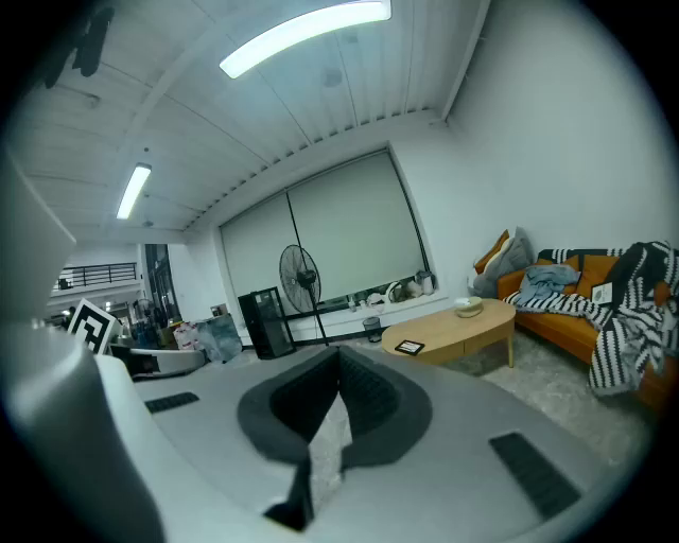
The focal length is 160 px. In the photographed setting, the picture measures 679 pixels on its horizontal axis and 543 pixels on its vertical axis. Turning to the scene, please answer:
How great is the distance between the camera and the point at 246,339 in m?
2.633

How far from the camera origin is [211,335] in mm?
2159

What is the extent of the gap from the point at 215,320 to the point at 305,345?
1619 mm

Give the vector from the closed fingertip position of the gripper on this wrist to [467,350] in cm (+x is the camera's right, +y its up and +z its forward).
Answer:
(76.5, -43.5, 62.9)

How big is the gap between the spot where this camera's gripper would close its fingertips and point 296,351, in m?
2.487

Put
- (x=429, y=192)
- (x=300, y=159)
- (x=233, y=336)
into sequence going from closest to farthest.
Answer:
(x=429, y=192) → (x=300, y=159) → (x=233, y=336)

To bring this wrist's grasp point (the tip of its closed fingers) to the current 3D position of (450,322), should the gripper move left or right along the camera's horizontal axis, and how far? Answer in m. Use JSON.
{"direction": "right", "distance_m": 0.781}

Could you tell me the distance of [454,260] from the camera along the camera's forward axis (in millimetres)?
1750

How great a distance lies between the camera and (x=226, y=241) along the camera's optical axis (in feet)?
9.116

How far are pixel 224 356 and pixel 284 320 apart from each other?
1411 millimetres

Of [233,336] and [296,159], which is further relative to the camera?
[233,336]

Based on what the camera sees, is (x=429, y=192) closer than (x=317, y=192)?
Yes

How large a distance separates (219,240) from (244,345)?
83.57 inches

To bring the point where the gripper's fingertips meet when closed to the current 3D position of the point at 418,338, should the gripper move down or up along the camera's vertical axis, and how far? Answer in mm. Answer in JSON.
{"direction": "down", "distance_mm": 406}

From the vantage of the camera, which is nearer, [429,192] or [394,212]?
[429,192]

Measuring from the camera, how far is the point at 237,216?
2.676 m

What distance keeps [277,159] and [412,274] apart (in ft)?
8.514

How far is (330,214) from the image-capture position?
2282 mm

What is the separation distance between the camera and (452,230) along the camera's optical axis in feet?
5.667

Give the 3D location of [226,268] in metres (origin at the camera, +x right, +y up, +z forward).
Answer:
(-2.216, -0.013, 2.777)

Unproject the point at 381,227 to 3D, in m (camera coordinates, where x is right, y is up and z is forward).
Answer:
(0.588, 0.568, 2.151)

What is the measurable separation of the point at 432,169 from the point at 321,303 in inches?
96.94

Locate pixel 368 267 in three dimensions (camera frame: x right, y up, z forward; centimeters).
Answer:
(41.7, 0.6, 223.3)

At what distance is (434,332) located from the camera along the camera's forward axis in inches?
36.34

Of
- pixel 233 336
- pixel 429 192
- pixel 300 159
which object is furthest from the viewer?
pixel 233 336

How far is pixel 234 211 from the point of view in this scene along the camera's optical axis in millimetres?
2538

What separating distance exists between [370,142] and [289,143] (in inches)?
43.93
